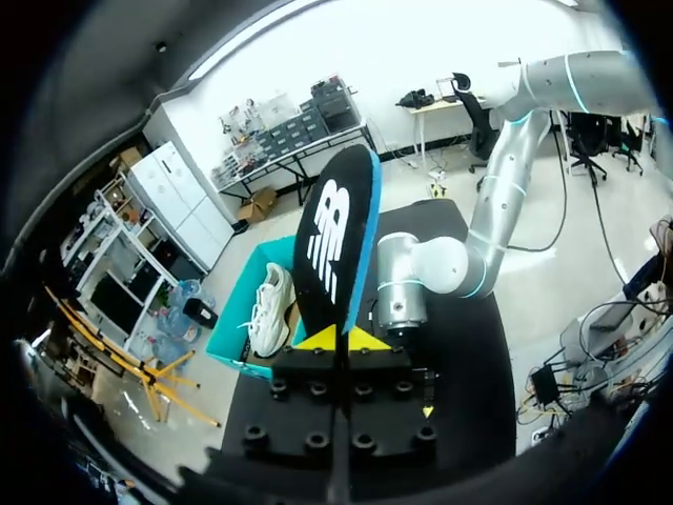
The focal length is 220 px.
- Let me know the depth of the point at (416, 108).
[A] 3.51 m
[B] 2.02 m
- B
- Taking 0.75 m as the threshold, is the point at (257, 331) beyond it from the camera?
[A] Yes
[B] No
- B
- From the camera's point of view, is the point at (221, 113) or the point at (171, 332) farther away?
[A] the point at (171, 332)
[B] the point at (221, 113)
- B
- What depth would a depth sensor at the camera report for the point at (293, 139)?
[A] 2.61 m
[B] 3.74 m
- A
